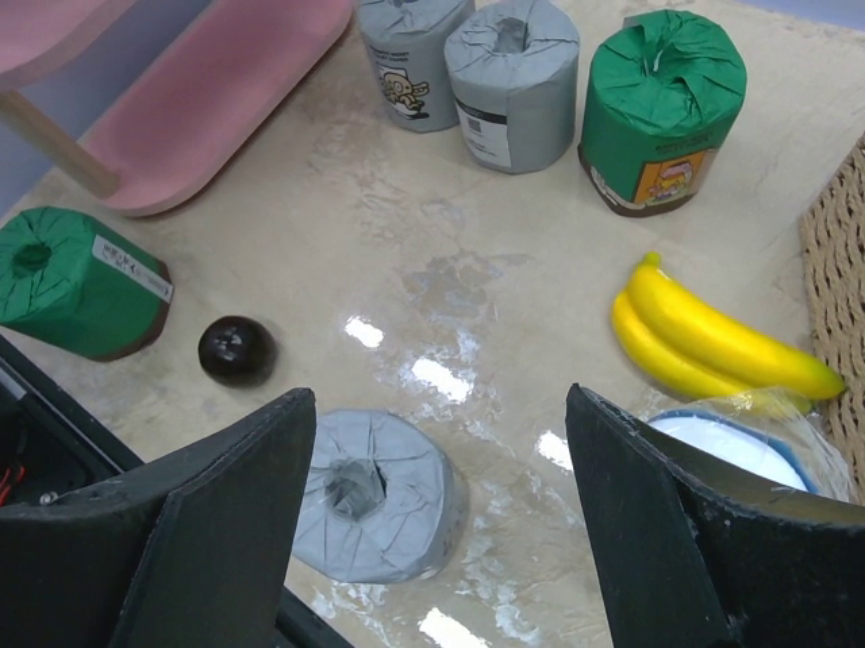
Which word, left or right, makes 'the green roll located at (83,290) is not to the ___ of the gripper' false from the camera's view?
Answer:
left
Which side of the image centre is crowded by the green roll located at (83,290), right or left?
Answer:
left
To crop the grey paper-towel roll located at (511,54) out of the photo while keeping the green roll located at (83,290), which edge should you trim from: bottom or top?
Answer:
top
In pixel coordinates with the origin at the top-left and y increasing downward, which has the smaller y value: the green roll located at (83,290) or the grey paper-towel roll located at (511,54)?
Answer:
the grey paper-towel roll
